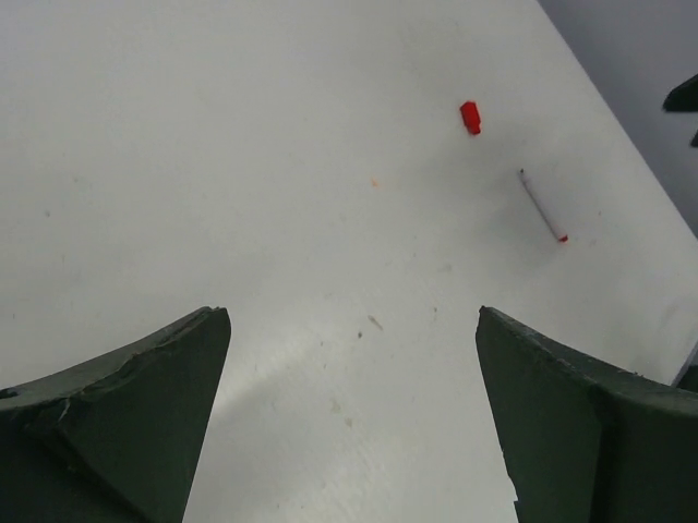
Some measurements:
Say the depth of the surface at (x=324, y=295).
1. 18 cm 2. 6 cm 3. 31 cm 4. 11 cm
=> 3.
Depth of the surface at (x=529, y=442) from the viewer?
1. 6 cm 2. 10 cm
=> 2.
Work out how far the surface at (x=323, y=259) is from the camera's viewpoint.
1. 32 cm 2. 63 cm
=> 1.
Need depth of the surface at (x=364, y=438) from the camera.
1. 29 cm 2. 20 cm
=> 1.
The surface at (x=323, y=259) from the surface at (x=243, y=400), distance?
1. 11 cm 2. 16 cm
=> 1.
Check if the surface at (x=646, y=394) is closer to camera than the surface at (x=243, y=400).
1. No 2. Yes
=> 2.
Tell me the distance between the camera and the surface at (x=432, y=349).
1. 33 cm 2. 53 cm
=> 1.
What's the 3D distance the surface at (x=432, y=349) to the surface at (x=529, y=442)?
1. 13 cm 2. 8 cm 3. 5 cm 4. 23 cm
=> 4.
